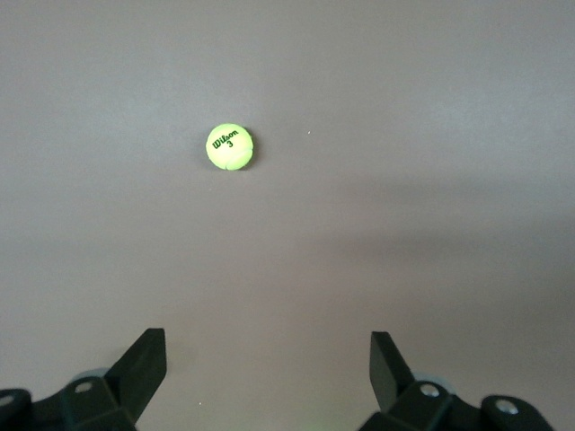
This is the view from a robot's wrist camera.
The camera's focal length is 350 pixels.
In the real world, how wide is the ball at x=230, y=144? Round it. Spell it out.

three inches

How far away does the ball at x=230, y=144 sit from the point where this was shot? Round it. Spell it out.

twenty inches

